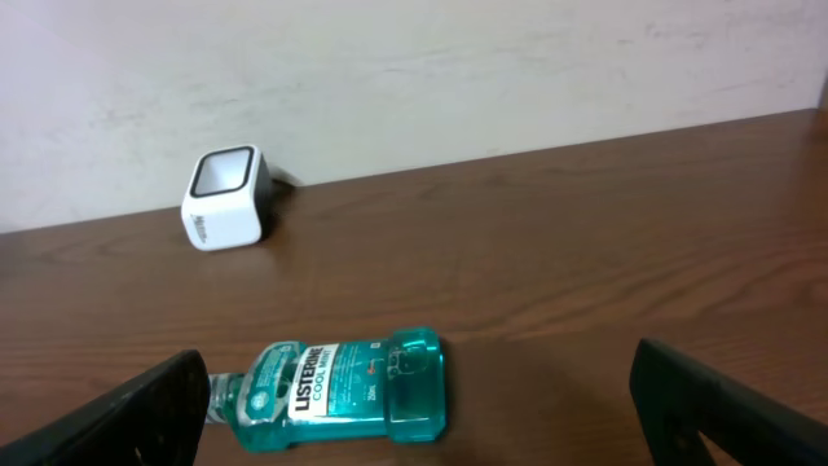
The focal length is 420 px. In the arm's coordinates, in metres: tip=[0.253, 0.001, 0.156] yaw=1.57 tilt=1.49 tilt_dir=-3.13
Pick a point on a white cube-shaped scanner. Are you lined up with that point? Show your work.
White cube-shaped scanner: at (225, 206)
Spot straight below the gripper: below the picture
Error right in the picture ≈ -0.228 m
Error up in the picture ≈ 0.353 m
Picture right, in the arm's axes = (cos(yaw), sin(yaw)) = (cos(1.57), sin(1.57)) = (0.001, 1.000)
Picture up, in the arm's axes = (-sin(yaw), cos(yaw)) = (-1.000, 0.001)
Move = error right · picture right + error up · picture up = -0.228 · (0.001, 1.000) + 0.353 · (-1.000, 0.001) = (-0.353, -0.228) m
Target = tip + move = (0.253, 0.001) + (-0.353, -0.228) = (-0.100, -0.227) m
Distance to move = √((-0.353)² + (-0.228)²) = 0.420 m
Lined up (within 0.02 m)? 0.420 ≥ 0.02, so no
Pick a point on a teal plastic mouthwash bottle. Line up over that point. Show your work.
Teal plastic mouthwash bottle: at (357, 388)
Spot straight below the gripper: below the picture
Error right in the picture ≈ -0.054 m
Error up in the picture ≈ 0.106 m
Picture right, in the arm's axes = (cos(yaw), sin(yaw)) = (cos(1.57), sin(1.57)) = (0.001, 1.000)
Picture up, in the arm's axes = (-sin(yaw), cos(yaw)) = (-1.000, 0.001)
Move = error right · picture right + error up · picture up = -0.054 · (0.001, 1.000) + 0.106 · (-1.000, 0.001) = (-0.106, -0.054) m
Target = tip + move = (0.253, 0.001) + (-0.106, -0.054) = (0.147, -0.053) m
Distance to move = √((-0.106)² + (-0.054)²) = 0.119 m
Already lined up (within 0.02 m)? 0.119 ≥ 0.02, so no
